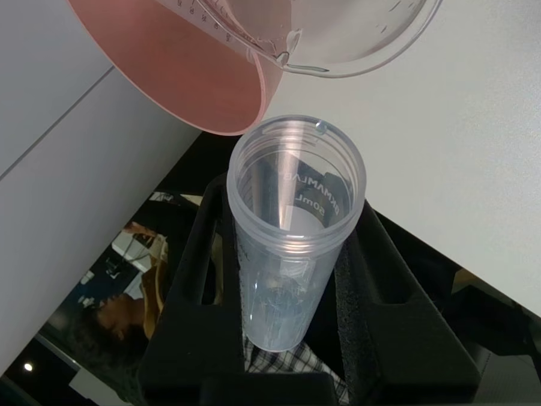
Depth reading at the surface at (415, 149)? 29.1 cm
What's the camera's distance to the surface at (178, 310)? 7.7 cm
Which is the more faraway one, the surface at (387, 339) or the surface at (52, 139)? The surface at (52, 139)
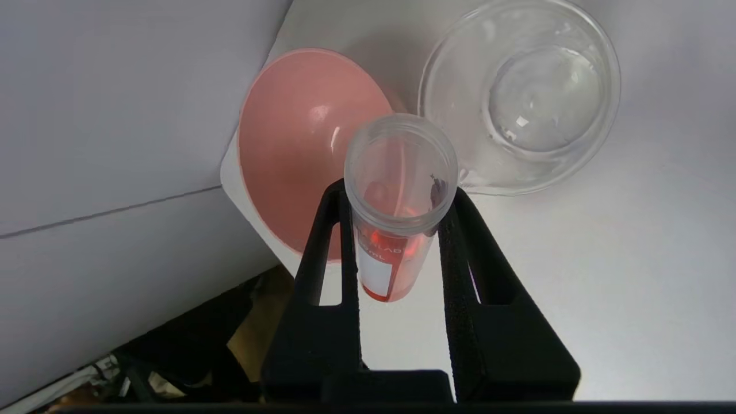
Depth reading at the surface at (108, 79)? 25.9 cm
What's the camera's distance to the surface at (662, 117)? 21.2 cm
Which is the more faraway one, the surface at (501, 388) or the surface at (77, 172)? The surface at (77, 172)
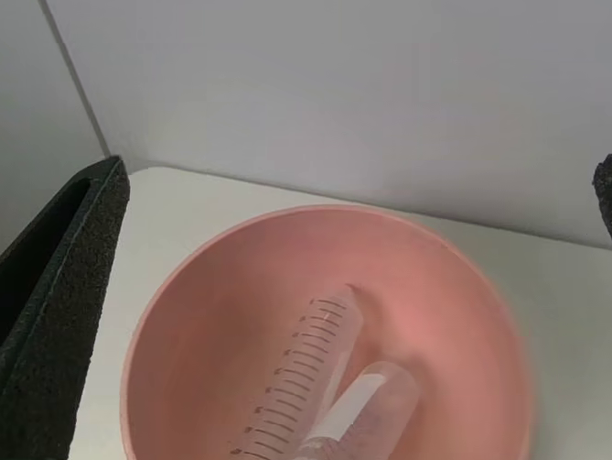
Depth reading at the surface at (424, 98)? 28.6 cm
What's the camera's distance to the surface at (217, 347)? 27.5 cm
